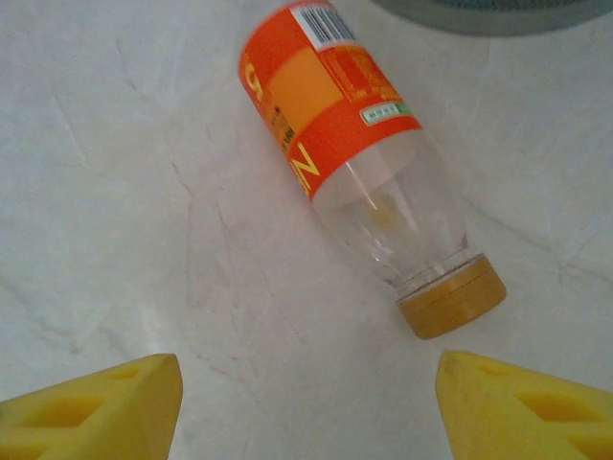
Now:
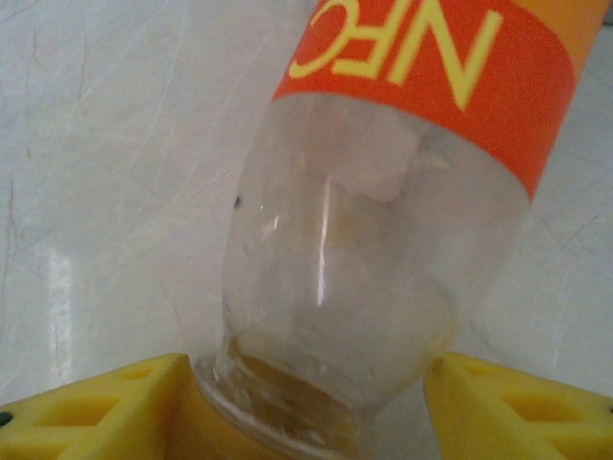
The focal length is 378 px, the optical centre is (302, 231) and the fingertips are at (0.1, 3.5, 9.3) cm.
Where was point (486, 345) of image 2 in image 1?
[502, 226]
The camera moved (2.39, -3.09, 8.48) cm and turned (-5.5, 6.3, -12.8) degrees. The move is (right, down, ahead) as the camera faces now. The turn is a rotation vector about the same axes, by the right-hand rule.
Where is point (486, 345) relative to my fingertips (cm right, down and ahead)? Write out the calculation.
Match in image 1: (502, 226)
Lens distortion: small
Without the rotation = (502, 226) rotated by (5.5, -6.3, 12.8) degrees = (452, 229)
Shift in y = 229 - 345 = -116 px
Pixels from centre = 229 - 231 = -2 px
Depth = (focal length * move down - pixels from centre * move ahead) / shift = (378 * (-3.09) - (-2) * 8.48) / (-116) = (-1168.02 - (-16.96)) / (-116) = -1151.06 / (-116) = 9.9 cm
Right of the camera = (x - centre x) * depth / focal length = (486 - 302) * 9.9 / 378 = 4.8 cm
Down from the camera = (y - centre y) * depth / focal length = (345 - 231) * 9.9 / 378 = 3.0 cm
Offset = (right, down, depth) - fingertips = (4.8, 3.0, 9.9) - (0.1, 3.5, 9.3) = (4.7, -0.5, 0.6) cm
Would the fingertips close on that exact spot? maybe
